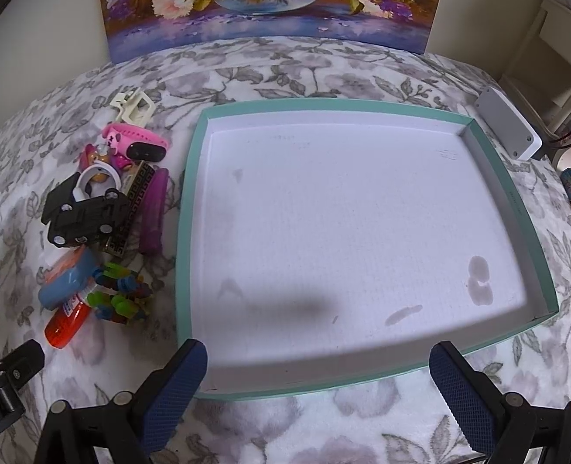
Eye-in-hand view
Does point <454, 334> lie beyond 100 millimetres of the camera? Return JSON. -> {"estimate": true}
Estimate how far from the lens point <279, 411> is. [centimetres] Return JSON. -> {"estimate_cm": 14.2}
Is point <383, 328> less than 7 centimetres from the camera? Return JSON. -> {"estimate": false}
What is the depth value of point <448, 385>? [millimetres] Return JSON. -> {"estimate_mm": 73}
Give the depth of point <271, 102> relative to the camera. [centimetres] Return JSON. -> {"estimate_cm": 23.0}
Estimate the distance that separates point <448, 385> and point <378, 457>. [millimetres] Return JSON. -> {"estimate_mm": 105}
